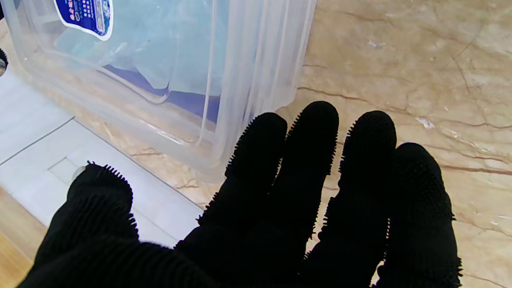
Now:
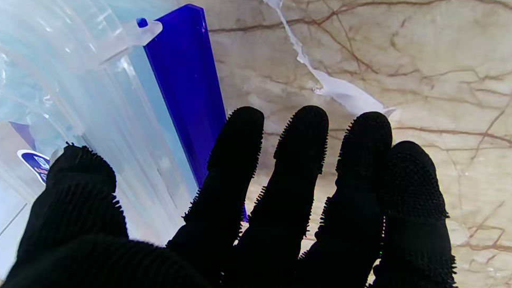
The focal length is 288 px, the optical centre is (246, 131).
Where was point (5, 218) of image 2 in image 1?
[35, 133]
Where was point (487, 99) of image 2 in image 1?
out of view
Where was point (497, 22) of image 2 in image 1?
out of view
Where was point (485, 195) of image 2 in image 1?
out of view
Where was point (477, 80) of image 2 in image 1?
out of view
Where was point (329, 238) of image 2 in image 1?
on the gripper
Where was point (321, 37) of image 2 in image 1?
out of view
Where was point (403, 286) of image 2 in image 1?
on the gripper
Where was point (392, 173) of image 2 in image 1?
on the gripper
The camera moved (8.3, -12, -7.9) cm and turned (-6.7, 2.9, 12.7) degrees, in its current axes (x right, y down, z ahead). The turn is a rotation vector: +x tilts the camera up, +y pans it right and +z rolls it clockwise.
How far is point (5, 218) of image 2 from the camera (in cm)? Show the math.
Same point in image 1: (35, 133)
Lens distortion: small
Corrected for the turn = (35, 133) rotated by (6.7, -2.9, -12.7) degrees = (15, 149)
Disparity in y = 149 - 218 = -69 px
Pixels from centre = 149 - 131 = 18 px
Depth = (focal length · move down - pixels from centre · move ahead) / disparity = (288 · (-12) - 18 · (-7.9)) / (-69) = (-3456 - (-142.2)) / (-69) = -3313.8 / (-69) = 48.0 cm
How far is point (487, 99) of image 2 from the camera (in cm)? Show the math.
Same point in image 1: out of view, so can't triangulate
Estimated depth ≈ 11.5 cm
